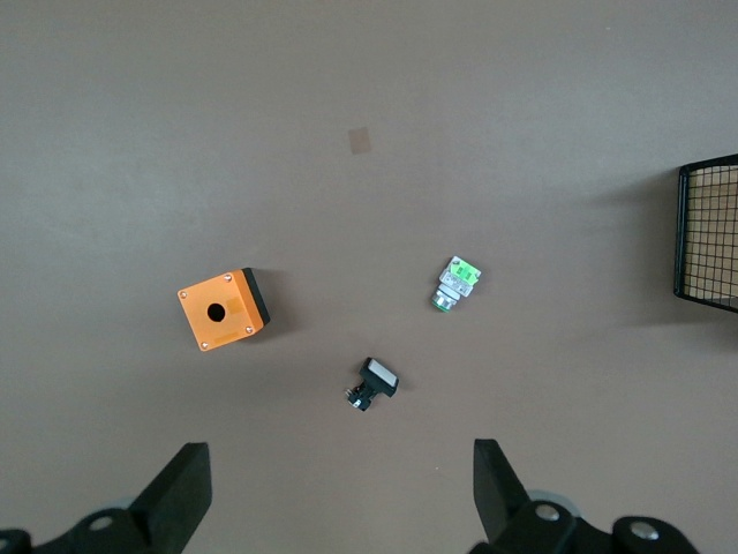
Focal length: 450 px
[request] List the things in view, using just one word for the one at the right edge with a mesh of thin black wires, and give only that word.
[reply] basket
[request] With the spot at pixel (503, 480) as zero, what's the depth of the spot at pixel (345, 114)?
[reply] Around 0.42 meters
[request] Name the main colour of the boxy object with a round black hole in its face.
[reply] orange
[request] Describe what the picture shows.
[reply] A few small industrial-looking parts lie on a plain grey-brown surface, with a black wire basket at the right edge and dark gripper fingers at the bottom.
